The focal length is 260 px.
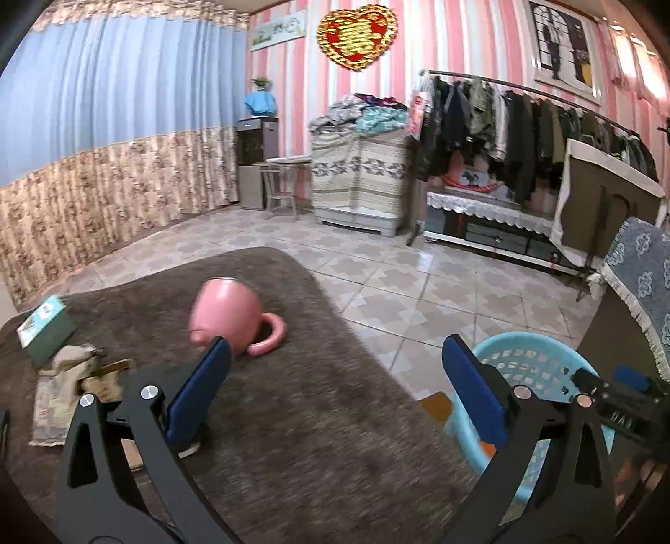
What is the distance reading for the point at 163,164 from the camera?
197.4cm

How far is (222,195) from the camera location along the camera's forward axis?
2.713m

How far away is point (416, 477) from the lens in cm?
14.5

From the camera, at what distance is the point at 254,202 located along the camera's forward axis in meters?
2.710

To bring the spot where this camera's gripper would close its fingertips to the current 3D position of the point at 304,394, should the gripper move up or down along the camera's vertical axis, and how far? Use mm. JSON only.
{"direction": "down", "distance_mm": 89}

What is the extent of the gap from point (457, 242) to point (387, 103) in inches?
49.69

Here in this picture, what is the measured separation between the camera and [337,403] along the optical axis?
22.0cm

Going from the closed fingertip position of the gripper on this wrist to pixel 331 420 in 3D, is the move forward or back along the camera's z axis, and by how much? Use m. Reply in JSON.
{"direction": "forward", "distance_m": 0.072}

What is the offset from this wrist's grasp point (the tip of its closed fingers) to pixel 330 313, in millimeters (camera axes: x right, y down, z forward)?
(-6, 32, 227)

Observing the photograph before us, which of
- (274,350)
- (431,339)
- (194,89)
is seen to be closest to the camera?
(274,350)

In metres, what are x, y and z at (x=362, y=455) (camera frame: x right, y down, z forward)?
(0.022, 0.155, 0.169)

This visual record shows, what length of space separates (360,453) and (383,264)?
147.5cm

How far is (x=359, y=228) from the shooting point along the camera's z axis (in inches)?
85.82

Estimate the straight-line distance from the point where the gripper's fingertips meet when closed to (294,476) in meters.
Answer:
0.136

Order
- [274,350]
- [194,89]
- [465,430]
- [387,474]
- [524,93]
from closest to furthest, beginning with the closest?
[387,474], [465,430], [274,350], [524,93], [194,89]

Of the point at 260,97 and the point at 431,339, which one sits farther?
the point at 260,97

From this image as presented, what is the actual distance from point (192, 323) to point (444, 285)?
139.1 cm

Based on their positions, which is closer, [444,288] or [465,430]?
[465,430]

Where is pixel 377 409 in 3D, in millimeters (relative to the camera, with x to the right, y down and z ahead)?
(40, 136, 215)

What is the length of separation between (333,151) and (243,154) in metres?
1.243

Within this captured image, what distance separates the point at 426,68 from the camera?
1663mm

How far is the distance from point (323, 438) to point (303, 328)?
14.6 cm

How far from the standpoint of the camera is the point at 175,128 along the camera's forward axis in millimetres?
1929

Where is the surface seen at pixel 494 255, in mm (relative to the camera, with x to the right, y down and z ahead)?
(1227, -78, 1722)

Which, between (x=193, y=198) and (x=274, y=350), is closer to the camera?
(x=274, y=350)

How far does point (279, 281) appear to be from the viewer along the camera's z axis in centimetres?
39.7

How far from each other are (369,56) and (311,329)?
2564 millimetres
